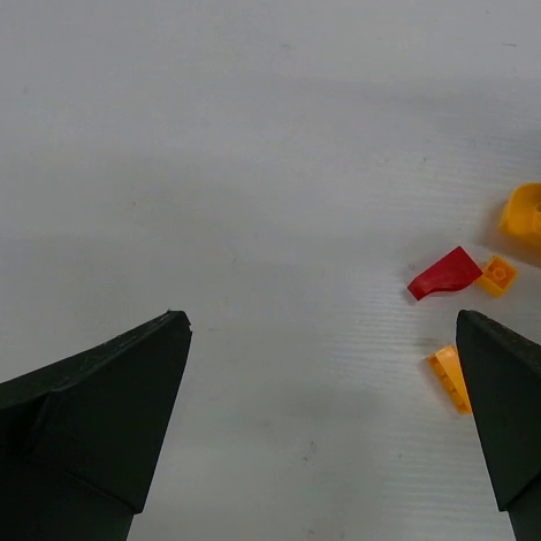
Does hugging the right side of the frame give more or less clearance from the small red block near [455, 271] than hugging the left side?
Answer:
less
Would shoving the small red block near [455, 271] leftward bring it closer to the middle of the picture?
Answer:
yes
